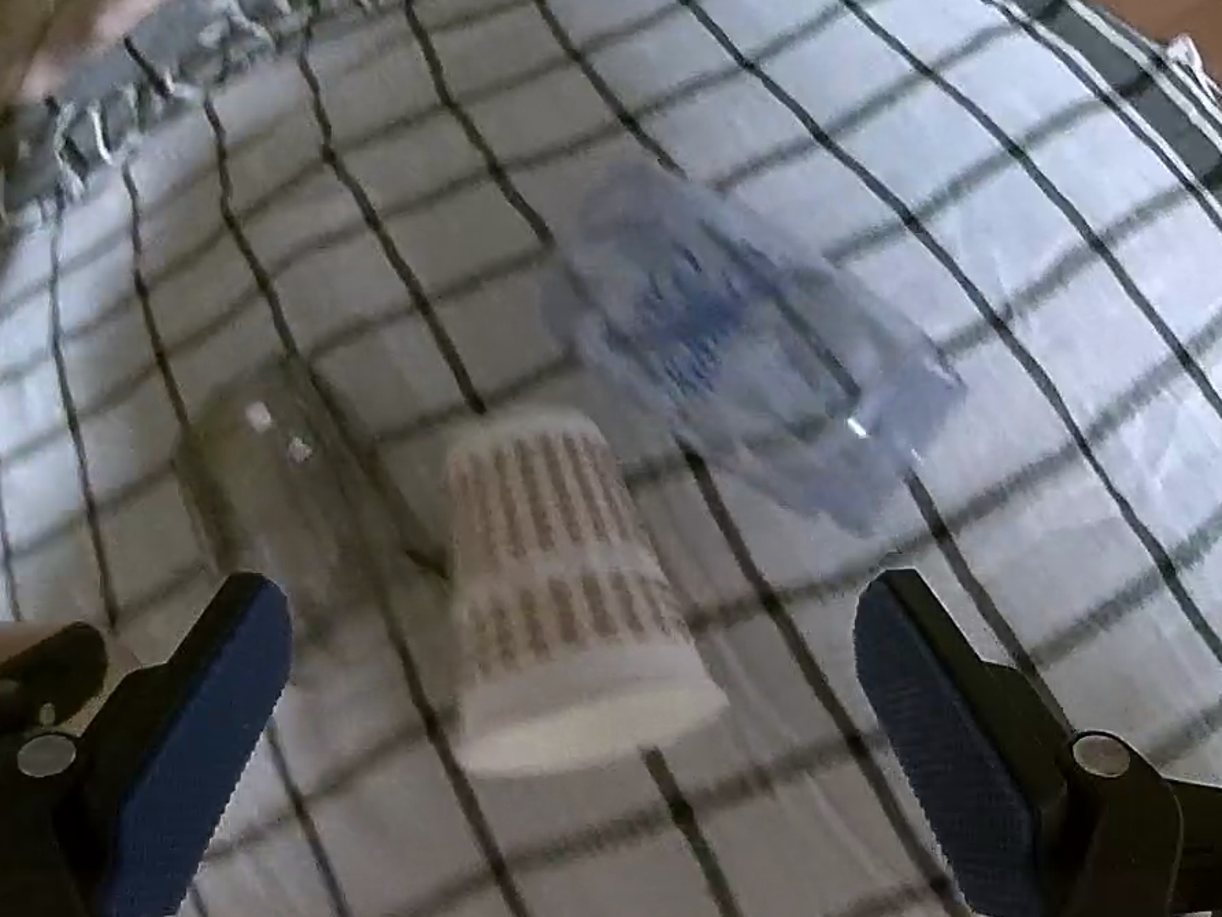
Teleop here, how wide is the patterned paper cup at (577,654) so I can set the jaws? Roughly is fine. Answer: around 2 in
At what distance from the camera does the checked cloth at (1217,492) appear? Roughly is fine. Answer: around 9 in
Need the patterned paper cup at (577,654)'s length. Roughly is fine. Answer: around 4 in
